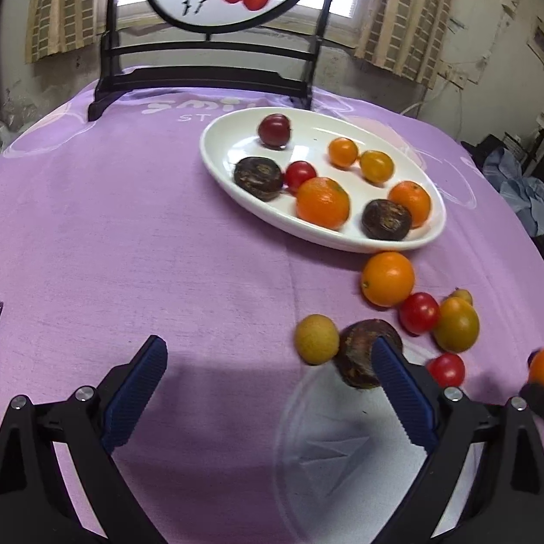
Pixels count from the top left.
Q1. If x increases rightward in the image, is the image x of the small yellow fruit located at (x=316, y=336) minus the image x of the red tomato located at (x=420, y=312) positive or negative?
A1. negative

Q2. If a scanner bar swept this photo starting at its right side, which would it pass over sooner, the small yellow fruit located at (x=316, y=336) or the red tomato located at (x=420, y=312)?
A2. the red tomato

